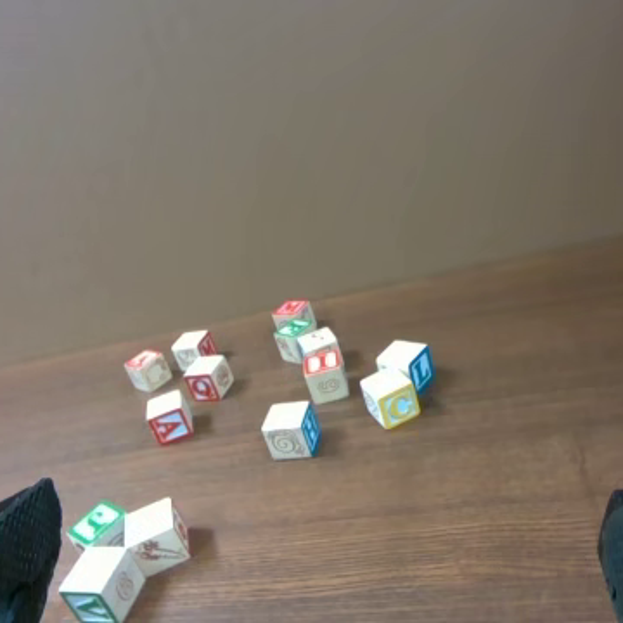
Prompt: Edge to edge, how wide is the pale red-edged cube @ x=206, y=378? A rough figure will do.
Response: 0.04 m

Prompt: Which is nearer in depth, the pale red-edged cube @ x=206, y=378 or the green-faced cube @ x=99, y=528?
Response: the green-faced cube

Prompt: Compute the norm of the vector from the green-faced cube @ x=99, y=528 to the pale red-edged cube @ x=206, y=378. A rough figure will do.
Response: 0.17 m

